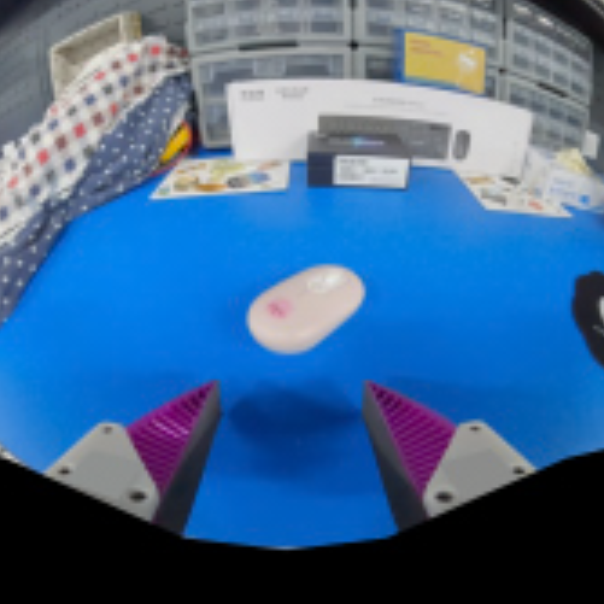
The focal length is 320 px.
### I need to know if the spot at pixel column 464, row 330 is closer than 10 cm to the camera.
No

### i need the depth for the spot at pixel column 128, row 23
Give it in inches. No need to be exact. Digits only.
15

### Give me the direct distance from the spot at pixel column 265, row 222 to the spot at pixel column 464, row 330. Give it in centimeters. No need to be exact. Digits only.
25

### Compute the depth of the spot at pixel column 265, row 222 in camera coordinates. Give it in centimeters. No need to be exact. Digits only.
36

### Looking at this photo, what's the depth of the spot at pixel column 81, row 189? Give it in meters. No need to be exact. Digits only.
0.39

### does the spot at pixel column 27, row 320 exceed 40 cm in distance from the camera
No

